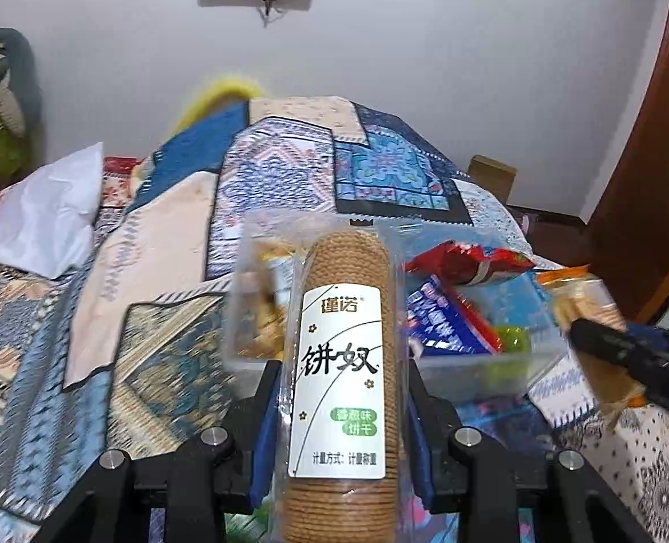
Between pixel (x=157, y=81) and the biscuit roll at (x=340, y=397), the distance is 145.4 cm.
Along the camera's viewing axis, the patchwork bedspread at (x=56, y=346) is 28.8 cm out.
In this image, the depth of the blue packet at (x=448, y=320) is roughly 25.4 cm.
